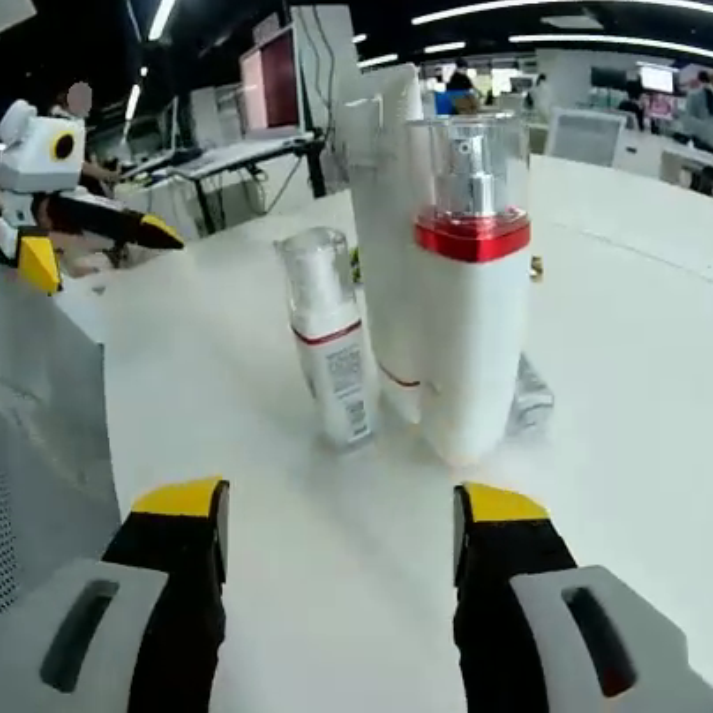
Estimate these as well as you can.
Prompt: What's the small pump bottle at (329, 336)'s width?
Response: 3.2 cm

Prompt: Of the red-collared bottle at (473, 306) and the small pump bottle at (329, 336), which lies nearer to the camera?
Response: The red-collared bottle

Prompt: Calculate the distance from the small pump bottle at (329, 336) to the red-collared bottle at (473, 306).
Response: 6.4 cm

